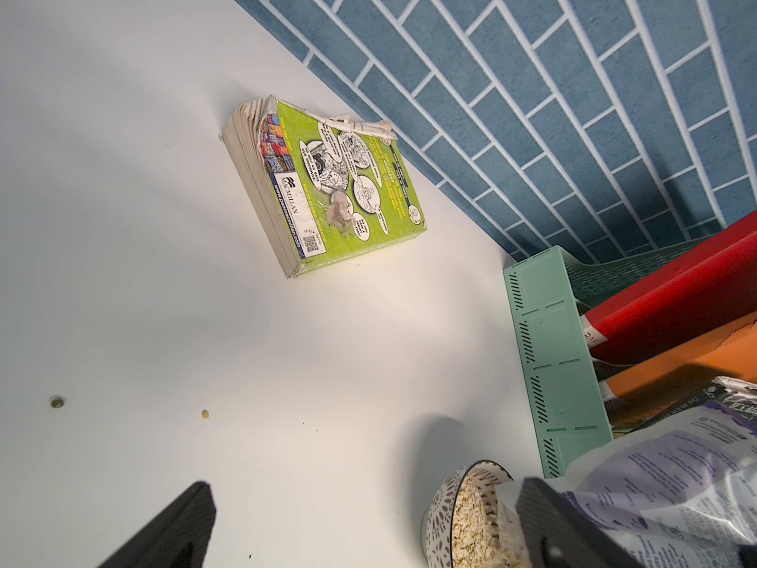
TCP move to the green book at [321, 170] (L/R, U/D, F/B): Left 3.8 cm / up 6.1 cm / forward 22.5 cm.
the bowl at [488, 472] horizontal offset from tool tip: Right 10.5 cm.
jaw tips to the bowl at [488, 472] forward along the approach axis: 12.0 cm.
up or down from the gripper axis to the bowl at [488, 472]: Down.
